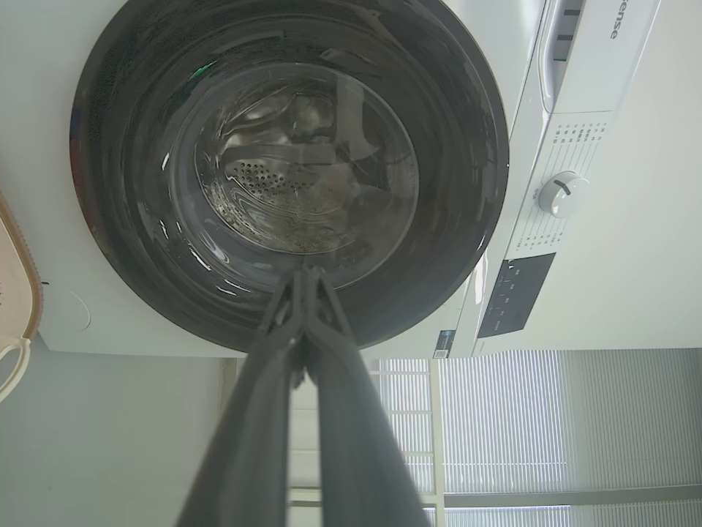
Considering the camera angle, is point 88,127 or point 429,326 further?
point 429,326

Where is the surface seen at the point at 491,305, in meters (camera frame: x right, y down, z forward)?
(0.217, 0.065, 0.578)

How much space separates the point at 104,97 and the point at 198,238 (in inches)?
8.02

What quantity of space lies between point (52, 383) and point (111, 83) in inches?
24.16

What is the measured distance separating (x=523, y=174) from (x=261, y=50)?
1.099ft

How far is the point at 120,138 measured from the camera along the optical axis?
360mm

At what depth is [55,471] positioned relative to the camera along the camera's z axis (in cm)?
63.6

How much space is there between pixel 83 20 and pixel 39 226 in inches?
11.15

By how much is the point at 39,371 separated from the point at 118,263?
37.6 centimetres

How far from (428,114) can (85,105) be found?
359mm

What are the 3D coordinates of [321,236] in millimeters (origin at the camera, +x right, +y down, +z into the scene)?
(-45, -40, 525)

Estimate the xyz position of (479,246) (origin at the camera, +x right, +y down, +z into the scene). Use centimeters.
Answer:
(15.6, -2.1, 45.3)

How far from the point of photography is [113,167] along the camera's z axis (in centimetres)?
37.5

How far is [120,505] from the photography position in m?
0.848

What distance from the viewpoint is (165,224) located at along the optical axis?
0.434 metres

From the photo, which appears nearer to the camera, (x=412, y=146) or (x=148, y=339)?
(x=412, y=146)

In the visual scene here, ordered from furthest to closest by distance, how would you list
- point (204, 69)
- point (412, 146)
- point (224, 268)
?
point (224, 268) > point (412, 146) > point (204, 69)

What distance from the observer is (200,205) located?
1.591ft

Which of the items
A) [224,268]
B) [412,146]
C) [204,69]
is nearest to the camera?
[204,69]

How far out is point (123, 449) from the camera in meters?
0.871

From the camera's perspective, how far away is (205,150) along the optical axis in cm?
44.5

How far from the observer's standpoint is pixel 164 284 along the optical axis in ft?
1.524

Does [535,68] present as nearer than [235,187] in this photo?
Yes
